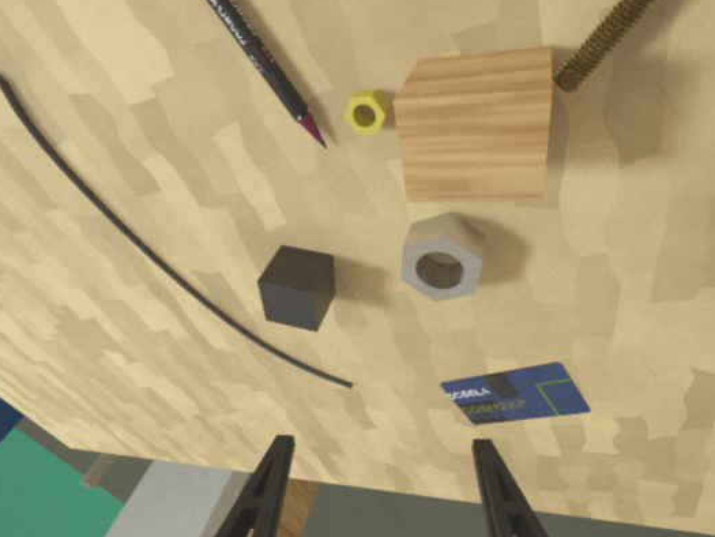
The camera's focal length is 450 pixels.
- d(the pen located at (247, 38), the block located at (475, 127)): 0.10 metres
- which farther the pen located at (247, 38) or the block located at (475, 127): the pen
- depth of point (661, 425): 0.28 metres
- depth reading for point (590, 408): 0.28 metres
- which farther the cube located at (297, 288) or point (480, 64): the cube located at (297, 288)
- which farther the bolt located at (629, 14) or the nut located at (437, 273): the nut
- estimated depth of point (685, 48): 0.15 metres
